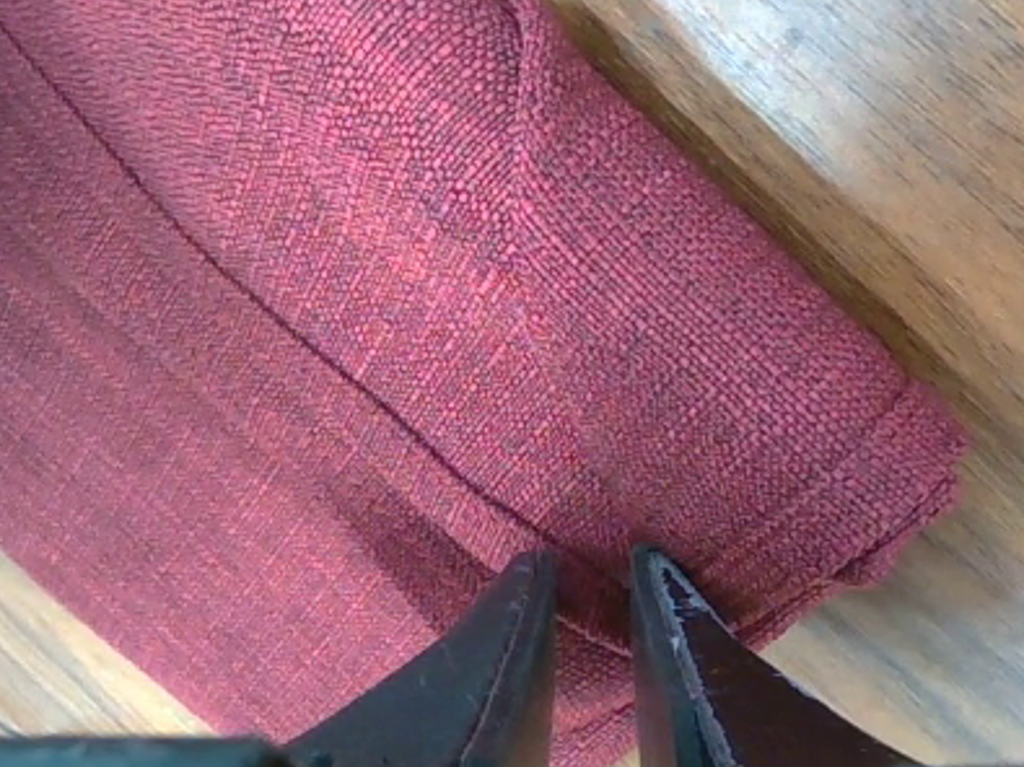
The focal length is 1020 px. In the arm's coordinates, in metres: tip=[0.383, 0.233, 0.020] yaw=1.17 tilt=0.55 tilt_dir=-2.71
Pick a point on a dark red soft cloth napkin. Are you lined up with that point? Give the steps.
Dark red soft cloth napkin: pixel (255, 270)
Going straight down, the gripper lands at: (592, 570)
Gap right in the image ≈ -0.057 m
Gap up in the image ≈ 0.037 m
Image right, in the arm's axes = (cos(yaw), sin(yaw)) = (cos(1.17), sin(1.17)) = (0.390, 0.921)
Image up, in the arm's axes = (-sin(yaw), cos(yaw)) = (-0.921, 0.390)
Move = gap right × image right + gap up × image up = -0.057 × (0.390, 0.921) + 0.037 × (-0.921, 0.390) = (-0.056, -0.038) m
Goal = tip + move = (0.383, 0.233) + (-0.056, -0.038) = (0.327, 0.195) m
Distance to move = √((-0.056)² + (-0.038)²) = 0.068 m
Lined up (within 0.02 m)? 0.068 ≥ 0.02, so no
